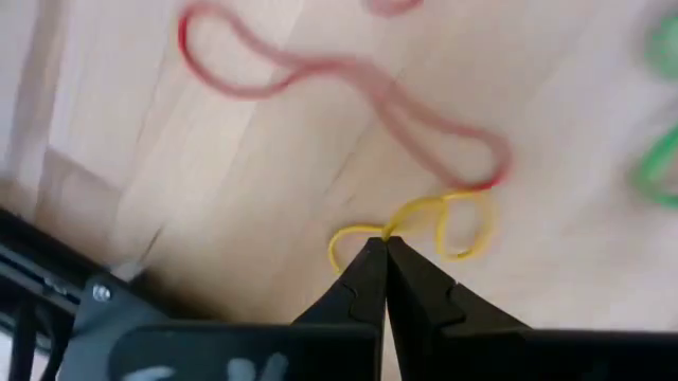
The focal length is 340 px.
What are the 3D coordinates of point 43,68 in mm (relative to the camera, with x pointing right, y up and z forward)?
(-142, 60, 162)

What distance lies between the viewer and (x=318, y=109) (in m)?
0.147

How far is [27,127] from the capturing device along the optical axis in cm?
17.6

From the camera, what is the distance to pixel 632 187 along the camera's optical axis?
135 millimetres

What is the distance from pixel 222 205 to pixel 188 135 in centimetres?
3.7

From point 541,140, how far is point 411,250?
0.270 feet

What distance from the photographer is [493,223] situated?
15.1 centimetres

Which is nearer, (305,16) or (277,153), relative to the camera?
(305,16)

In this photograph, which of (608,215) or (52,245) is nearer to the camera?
(608,215)

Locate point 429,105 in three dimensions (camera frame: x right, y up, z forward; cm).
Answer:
(3.5, 3.6, 13.8)

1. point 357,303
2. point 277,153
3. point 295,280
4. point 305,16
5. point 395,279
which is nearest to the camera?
point 357,303

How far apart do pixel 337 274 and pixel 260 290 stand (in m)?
0.046

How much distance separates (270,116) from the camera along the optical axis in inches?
5.96

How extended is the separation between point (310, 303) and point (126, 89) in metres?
0.139

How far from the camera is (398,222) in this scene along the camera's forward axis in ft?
0.520

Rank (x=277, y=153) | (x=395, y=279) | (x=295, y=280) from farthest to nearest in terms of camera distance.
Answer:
(x=295, y=280)
(x=277, y=153)
(x=395, y=279)

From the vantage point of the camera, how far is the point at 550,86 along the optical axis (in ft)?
0.421

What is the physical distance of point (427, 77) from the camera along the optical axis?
0.135 m

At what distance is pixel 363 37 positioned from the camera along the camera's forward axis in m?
0.134

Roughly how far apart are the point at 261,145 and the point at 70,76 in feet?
0.322

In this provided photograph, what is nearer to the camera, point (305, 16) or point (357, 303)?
point (357, 303)

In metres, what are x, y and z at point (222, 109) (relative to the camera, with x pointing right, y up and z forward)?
(-0.053, 0.038, 0.154)

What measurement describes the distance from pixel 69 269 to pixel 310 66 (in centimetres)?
17.6
